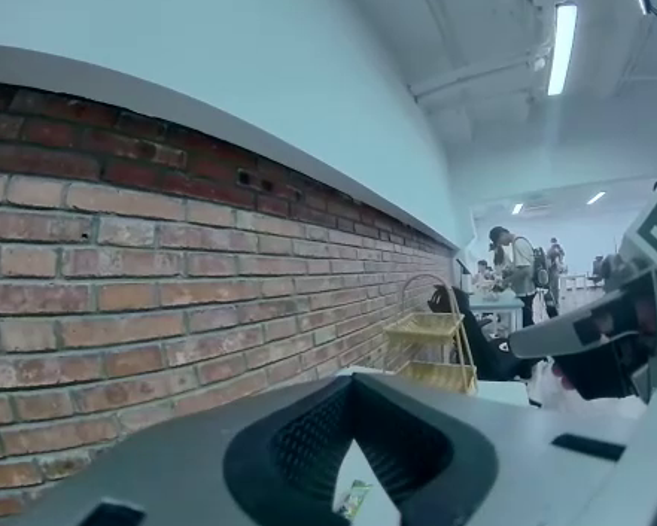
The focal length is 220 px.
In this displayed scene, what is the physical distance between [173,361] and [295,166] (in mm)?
582

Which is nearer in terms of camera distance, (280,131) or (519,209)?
(280,131)

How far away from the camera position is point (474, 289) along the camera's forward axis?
2.842m

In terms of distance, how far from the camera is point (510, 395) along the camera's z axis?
1.417 feet

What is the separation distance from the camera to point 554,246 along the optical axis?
101.45 inches

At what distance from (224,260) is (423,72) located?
98.60 inches

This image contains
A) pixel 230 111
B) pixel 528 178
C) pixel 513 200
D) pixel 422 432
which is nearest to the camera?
pixel 422 432

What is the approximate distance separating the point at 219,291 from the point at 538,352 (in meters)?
0.552

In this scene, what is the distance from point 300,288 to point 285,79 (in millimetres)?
605

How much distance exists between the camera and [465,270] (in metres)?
2.907

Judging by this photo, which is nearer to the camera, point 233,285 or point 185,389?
point 185,389

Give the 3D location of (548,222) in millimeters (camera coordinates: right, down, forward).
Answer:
(3644, -689, 2729)

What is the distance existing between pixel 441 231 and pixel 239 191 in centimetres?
185.2

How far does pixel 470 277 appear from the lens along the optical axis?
288.9cm

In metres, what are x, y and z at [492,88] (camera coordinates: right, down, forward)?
(1.772, -1.967, 1.750)

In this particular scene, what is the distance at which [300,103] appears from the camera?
558 millimetres

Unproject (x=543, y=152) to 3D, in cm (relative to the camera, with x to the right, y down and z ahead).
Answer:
(300.8, -160.2, 220.2)

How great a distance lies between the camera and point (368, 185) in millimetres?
823

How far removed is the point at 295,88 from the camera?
546 millimetres

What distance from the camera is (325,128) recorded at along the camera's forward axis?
25.23 inches

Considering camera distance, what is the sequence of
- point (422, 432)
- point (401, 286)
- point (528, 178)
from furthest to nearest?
point (528, 178)
point (401, 286)
point (422, 432)

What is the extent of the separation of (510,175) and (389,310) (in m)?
3.104

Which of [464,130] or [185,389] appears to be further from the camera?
[464,130]
